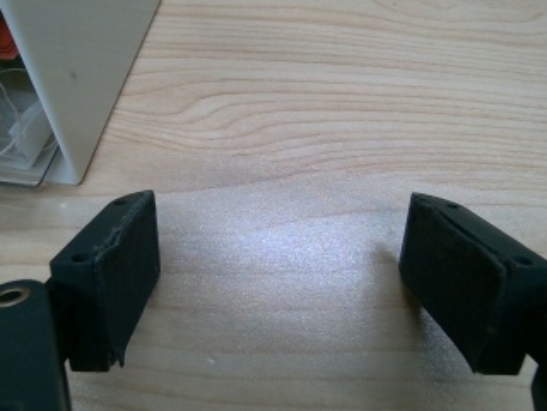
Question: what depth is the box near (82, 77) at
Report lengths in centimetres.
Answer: 10.5 centimetres

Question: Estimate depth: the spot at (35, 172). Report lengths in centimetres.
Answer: 10.4 centimetres

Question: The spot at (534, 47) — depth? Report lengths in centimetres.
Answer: 15.6 centimetres

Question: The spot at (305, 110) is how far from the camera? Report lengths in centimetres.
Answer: 13.3 centimetres

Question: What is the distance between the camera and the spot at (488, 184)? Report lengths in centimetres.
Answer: 12.3 centimetres

